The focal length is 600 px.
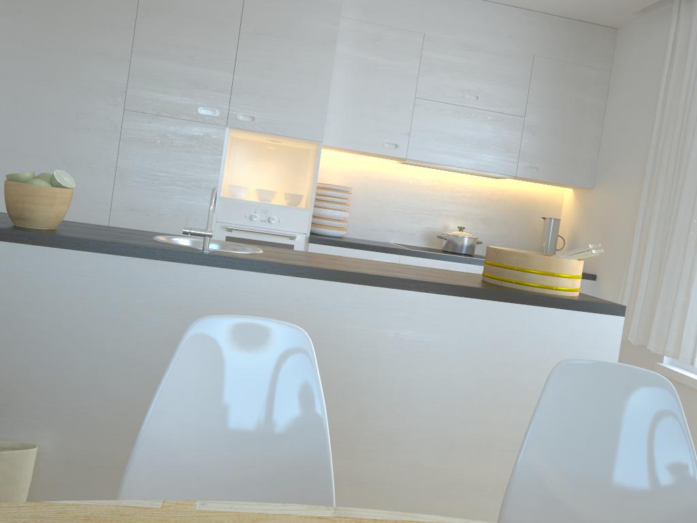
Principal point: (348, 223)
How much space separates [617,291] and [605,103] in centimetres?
137

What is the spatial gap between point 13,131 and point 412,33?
2544 mm

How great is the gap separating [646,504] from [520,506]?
0.26 m

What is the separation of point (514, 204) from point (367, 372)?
116 inches

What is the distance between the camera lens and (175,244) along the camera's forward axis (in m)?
2.07

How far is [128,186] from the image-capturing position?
11.8ft

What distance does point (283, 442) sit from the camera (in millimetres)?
1241

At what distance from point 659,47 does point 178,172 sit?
10.2 ft

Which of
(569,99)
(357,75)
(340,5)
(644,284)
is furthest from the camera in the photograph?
(569,99)

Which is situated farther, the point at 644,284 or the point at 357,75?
the point at 357,75

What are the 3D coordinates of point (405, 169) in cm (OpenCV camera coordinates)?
(42, -40, 449)

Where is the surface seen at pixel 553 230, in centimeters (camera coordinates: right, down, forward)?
(151, 5, 444)

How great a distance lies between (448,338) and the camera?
2082 millimetres

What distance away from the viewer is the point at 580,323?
2165 millimetres

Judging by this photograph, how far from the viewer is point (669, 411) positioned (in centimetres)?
130

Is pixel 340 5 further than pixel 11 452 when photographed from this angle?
Yes

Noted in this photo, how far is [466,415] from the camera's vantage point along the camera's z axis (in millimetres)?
2107

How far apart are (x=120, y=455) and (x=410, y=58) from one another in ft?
9.99

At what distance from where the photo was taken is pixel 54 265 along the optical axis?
1.85 m

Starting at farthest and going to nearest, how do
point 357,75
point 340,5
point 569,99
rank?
1. point 569,99
2. point 357,75
3. point 340,5

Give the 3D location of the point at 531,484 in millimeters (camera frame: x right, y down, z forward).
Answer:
(395, 562, 1297)

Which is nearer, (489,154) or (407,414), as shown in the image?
(407,414)

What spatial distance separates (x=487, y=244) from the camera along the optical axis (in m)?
4.62
